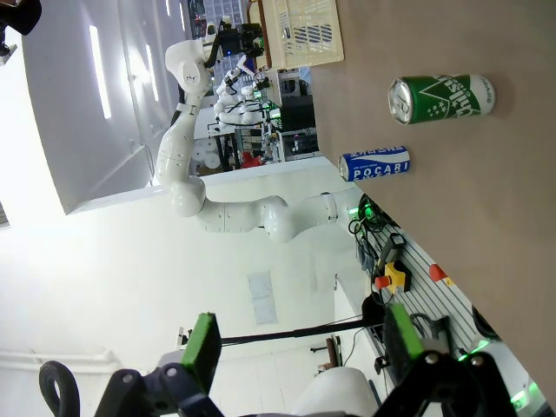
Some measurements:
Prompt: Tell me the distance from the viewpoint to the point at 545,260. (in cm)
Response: 25.6 centimetres.

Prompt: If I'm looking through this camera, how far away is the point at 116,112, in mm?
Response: 2954 millimetres.

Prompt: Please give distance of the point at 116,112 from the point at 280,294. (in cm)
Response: 254.1 centimetres.

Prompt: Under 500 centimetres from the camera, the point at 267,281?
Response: Yes.

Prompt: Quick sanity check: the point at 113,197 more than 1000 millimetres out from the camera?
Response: Yes.

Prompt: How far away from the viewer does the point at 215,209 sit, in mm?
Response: 1060 millimetres.

